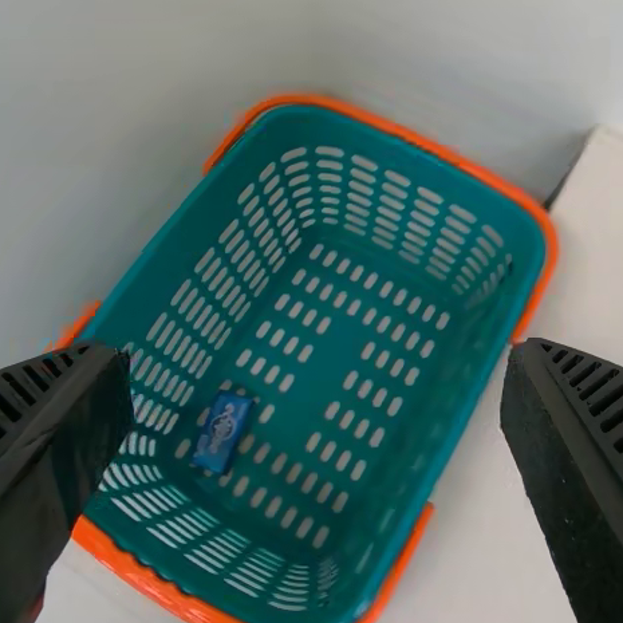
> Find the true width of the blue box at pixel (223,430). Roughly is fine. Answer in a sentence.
Width-wise, the blue box at pixel (223,430) comes in at 0.04 meters.
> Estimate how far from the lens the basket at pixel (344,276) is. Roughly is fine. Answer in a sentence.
Relative to the camera, the basket at pixel (344,276) sits at a depth of 0.60 meters.
